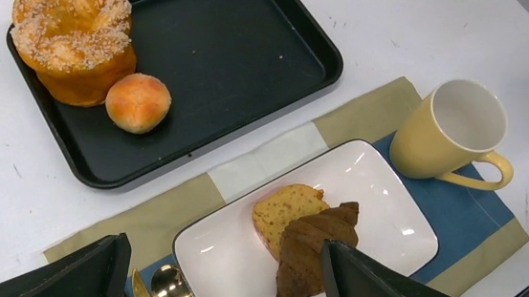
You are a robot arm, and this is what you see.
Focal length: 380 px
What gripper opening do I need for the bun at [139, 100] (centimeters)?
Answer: Looks like 6.3 centimeters.
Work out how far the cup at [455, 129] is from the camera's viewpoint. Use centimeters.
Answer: Somewhere near 40.4 centimeters.
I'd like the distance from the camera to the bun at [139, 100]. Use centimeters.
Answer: I'd estimate 38.3 centimeters.
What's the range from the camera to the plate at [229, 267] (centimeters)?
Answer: 36.5 centimeters or so.
